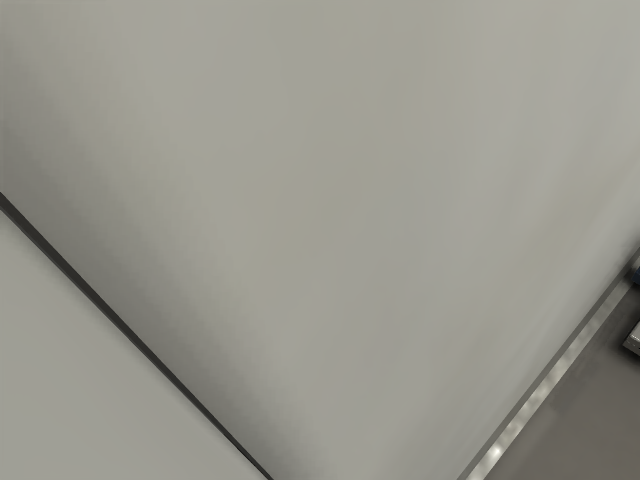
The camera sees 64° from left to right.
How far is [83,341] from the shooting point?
60 millimetres

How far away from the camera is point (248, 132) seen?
0.484 feet

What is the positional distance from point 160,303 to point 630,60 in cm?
40.0

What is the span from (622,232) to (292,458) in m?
0.875

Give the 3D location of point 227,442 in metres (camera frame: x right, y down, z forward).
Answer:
(-0.036, 0.079, 0.202)

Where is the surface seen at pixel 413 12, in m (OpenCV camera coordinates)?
(0.031, -0.076, 0.173)

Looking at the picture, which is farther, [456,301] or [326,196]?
[456,301]

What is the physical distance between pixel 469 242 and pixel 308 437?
162mm

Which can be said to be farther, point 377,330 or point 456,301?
point 456,301

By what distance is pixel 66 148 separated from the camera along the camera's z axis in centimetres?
11.2

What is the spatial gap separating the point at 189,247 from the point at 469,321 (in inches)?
14.07

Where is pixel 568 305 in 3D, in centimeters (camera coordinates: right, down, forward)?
(45.7, 12.0, 94.8)

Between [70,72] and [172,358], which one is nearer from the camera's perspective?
[70,72]

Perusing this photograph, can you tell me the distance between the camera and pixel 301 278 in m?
0.211

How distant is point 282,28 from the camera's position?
13.7cm

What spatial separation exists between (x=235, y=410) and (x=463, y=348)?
324 mm

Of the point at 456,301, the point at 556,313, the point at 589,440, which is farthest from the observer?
the point at 589,440

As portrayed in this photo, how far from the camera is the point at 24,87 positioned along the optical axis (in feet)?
0.326

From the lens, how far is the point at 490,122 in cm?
26.5

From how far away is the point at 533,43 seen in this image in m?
0.253

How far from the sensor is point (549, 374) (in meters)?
1.307

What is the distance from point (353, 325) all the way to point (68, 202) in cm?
18.3

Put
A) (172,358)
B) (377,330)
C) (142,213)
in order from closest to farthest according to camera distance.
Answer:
(142,213) < (172,358) < (377,330)
